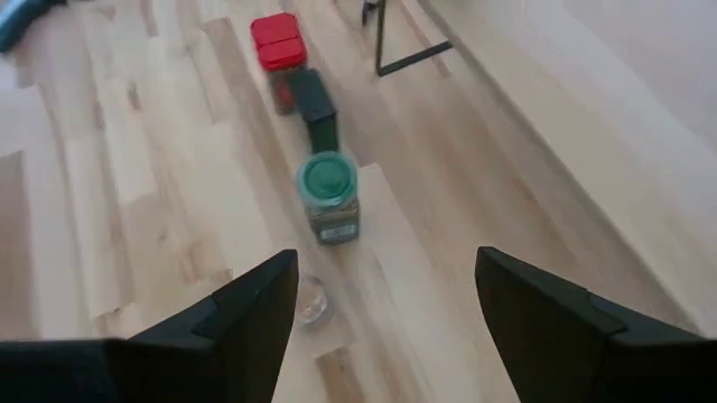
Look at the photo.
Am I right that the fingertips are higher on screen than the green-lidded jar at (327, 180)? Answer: no
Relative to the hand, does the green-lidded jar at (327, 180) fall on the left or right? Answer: left
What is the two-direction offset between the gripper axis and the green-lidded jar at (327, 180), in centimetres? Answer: 3.2 centimetres to the left, then 2.4 centimetres down
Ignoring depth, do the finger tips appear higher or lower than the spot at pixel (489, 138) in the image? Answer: lower
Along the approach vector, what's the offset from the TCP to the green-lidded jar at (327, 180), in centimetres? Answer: 16.0 centimetres
